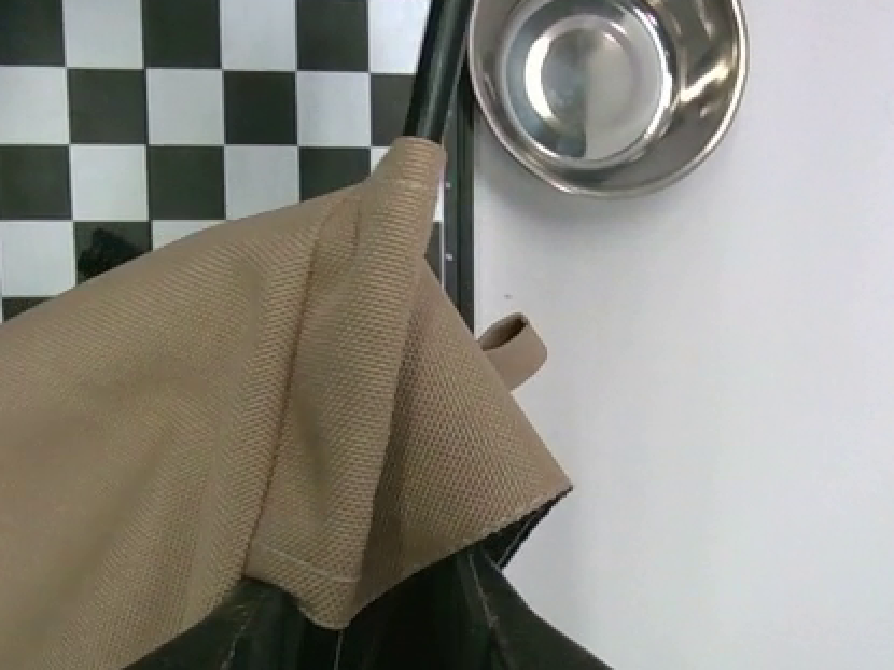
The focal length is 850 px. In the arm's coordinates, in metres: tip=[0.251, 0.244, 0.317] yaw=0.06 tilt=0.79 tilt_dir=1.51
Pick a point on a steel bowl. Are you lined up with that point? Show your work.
Steel bowl: pixel (608, 31)
Spot straight below the gripper: (376, 562)
Offset right in the image ≈ 0.148 m
Offset up in the image ≈ 0.213 m
Image right, in the arm's axes = (cos(yaw), sin(yaw)) = (cos(0.06), sin(0.06)) = (0.998, 0.060)
Image up, in the arm's axes = (-sin(yaw), cos(yaw)) = (-0.060, 0.998)
Move = offset right × image right + offset up × image up = 0.148 × (0.998, 0.060) + 0.213 × (-0.060, 0.998) = (0.135, 0.221) m
Target = tip + move = (0.251, 0.244) + (0.135, 0.221) = (0.386, 0.465) m
Length of the move = √(0.135² + 0.221²) = 0.259 m
Lined up (within 0.02 m)? 0.259 ≥ 0.02, so no
